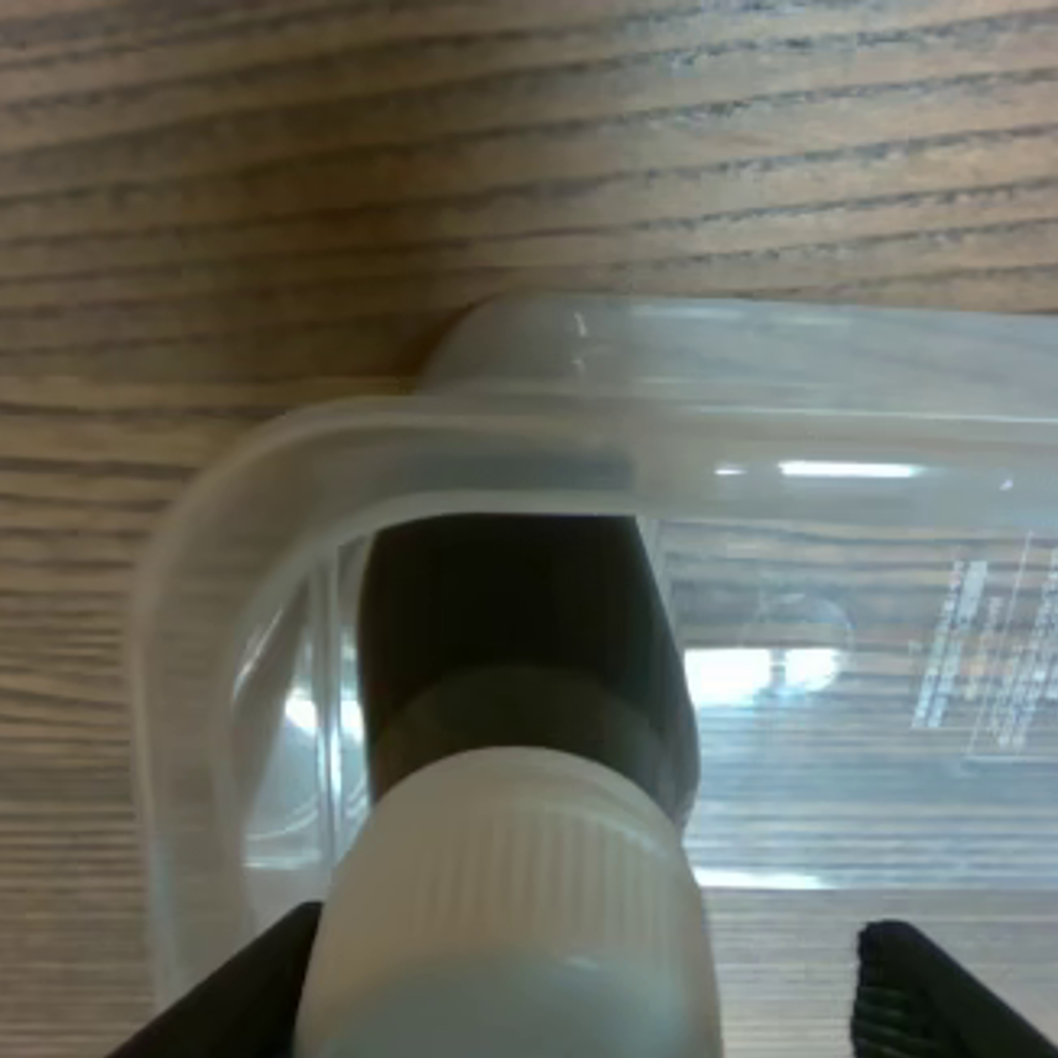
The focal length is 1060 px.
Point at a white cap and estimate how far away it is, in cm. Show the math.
Location: (507, 1027)
Endpoints: (313, 957), (709, 957)
Size in the image = 709 - 313 = 396 px
Physical size ≈ 2.8 cm
Depth = focal length × physical size / size in the image = 1060 × 2.8 / 396 = 7.5 cm
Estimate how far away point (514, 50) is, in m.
0.14
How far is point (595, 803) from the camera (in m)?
0.08
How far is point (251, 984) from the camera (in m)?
0.07
